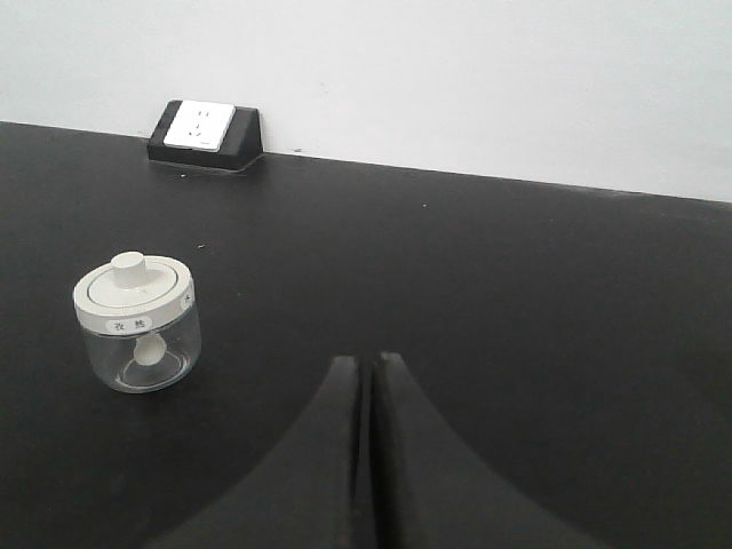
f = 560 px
how far between the socket block near (204, 134) and the glassware near (135, 324)
Measure in centimeters. Use a full sentence.
Measured in 3D, the distance from the socket block near (204, 134) to the glassware near (135, 324) is 50.5 cm.
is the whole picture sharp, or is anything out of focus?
the gripper fingers up close are blurry
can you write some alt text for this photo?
a clear jar with a white lid sits on a black tabletop, with a power outlet near the white wall behind it.
How far is the socket block near (204, 134) from where the picture was taken (centimeters)? Use a full sentence.
In camera coordinates, the socket block near (204, 134) has a depth of 82.7 cm.
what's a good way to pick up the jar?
grip it around the body, not by the lid knob
